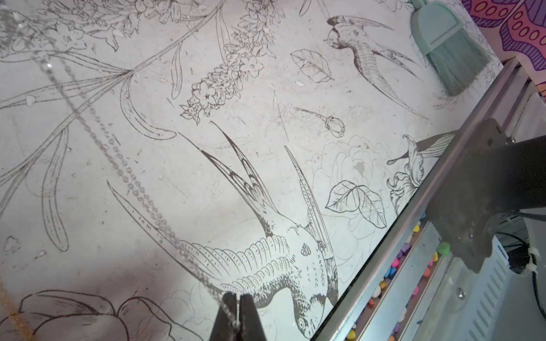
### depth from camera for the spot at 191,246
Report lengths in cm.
I'd estimate 14.0 centimetres.

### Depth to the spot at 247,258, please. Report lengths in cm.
Approximately 15.6 centimetres.

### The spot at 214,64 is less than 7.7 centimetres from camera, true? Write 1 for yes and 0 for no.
0

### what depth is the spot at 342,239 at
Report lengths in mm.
It's 198 millimetres away.

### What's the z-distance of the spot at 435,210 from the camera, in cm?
Somewhere near 25.4 centimetres.

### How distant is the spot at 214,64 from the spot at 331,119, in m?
approx 0.115 metres

